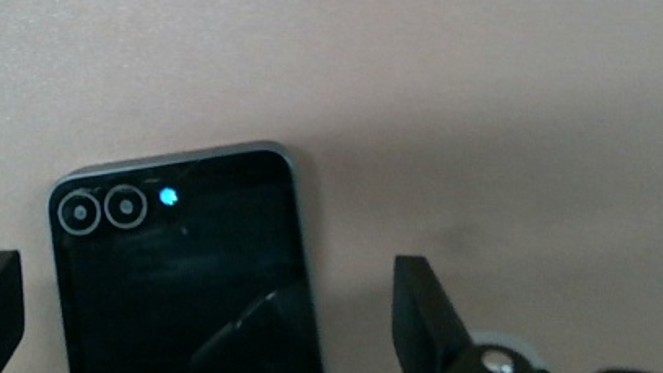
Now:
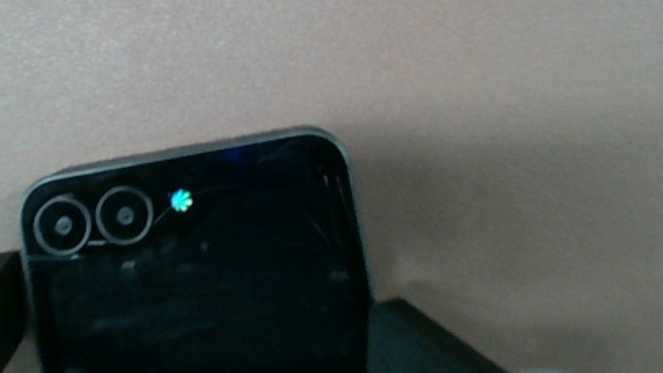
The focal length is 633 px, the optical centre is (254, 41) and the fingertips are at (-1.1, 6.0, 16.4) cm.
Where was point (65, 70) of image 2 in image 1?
[68, 76]
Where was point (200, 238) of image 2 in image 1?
[182, 225]
